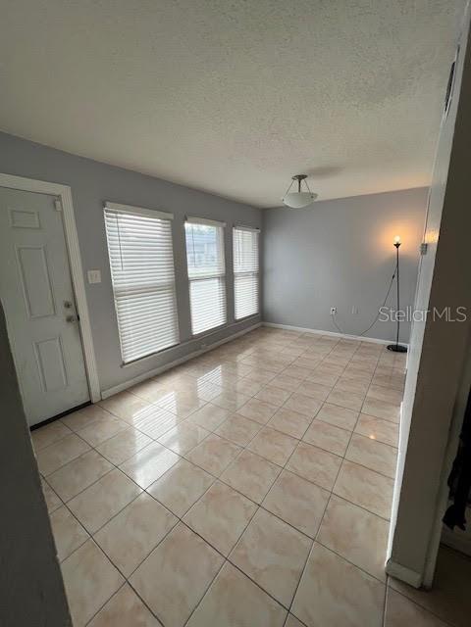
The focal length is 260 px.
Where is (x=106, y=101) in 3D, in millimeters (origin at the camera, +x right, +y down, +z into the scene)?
(-784, -1290, 1550)

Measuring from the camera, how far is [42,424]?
2326 millimetres

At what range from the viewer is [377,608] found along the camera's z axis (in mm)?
1098

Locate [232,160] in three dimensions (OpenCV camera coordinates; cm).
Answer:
(-3, -149, 248)

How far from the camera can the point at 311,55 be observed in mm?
1248

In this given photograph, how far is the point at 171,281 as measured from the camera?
131 inches

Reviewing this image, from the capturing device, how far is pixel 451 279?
88 centimetres

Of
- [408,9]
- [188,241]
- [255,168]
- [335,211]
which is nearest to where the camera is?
[408,9]

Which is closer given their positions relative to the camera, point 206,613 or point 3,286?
point 206,613

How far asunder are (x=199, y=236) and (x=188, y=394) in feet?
7.19

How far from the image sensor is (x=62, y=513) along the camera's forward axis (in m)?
1.53

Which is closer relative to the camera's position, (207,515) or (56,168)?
(207,515)

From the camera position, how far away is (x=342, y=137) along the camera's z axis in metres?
2.06

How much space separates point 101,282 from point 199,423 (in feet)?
5.62

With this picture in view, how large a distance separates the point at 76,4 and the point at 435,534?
2.58 m

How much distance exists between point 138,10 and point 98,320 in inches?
90.8

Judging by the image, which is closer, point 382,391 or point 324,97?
point 324,97

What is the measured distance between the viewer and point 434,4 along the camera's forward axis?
101 centimetres

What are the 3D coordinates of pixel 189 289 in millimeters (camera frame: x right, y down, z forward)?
(-649, -342, 3629)

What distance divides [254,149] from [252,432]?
247 centimetres

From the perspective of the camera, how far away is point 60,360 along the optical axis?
7.82 feet

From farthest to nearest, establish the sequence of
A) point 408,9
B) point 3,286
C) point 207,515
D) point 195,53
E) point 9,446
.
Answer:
point 3,286, point 207,515, point 195,53, point 408,9, point 9,446

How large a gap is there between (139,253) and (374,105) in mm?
2451
